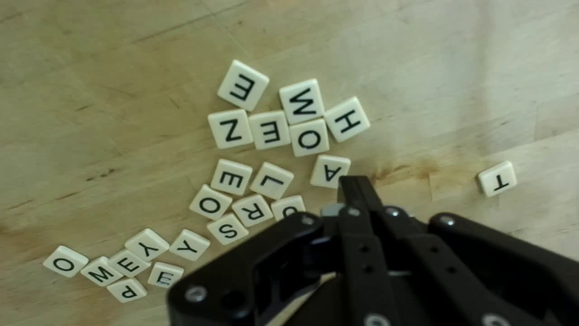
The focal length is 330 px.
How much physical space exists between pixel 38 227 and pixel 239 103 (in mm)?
141

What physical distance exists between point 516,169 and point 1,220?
0.298 m

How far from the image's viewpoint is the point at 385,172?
191 millimetres

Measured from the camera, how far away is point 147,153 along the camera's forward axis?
172 millimetres

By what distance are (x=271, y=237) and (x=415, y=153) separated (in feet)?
0.366

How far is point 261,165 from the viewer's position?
181 mm

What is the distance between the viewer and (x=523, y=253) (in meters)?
0.101

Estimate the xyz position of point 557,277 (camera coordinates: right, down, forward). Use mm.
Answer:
(73, 31, 92)

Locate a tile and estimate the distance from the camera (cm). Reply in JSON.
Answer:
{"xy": [329, 171], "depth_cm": 18.5}

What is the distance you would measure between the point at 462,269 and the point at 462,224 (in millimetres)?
33

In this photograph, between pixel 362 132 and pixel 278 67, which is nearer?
pixel 278 67

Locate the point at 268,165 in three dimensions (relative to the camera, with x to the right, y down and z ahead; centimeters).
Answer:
(-1.3, 0.1, 17.9)

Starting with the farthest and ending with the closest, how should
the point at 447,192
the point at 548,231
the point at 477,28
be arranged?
the point at 548,231
the point at 447,192
the point at 477,28

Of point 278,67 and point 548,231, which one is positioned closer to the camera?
point 278,67

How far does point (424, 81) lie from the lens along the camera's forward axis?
0.164 m

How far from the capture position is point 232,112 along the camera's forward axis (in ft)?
0.523

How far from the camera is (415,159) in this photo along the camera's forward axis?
188 millimetres

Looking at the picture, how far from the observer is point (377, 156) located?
0.606 ft
